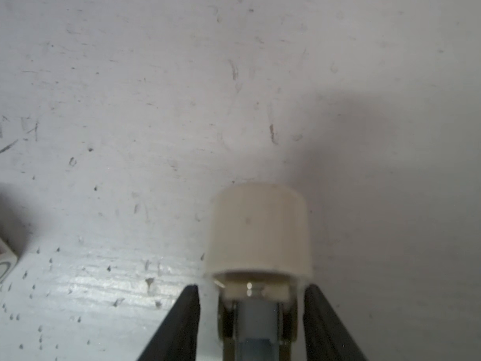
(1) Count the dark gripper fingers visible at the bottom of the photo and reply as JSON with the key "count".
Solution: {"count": 2}
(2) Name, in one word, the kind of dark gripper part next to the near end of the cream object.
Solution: Finger
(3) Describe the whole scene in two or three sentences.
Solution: A pale, scuffed surface with many small dark marks fills most of the view. A cream, rounded object with a grey part at its near end sits at the bottom centre between two dark gripper fingers. Part of another light-coloured object shows at the left edge.
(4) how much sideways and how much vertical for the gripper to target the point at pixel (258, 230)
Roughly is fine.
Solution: 0 in right, 2 in up.
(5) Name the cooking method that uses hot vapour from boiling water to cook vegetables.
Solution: Steaming
